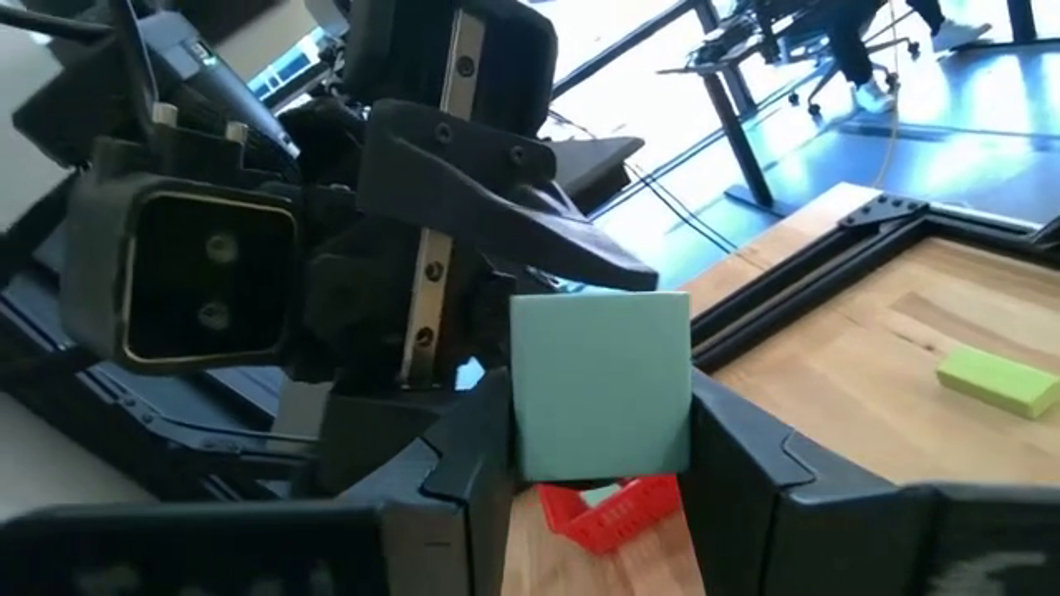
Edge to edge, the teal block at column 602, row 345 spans 0.03 metres.
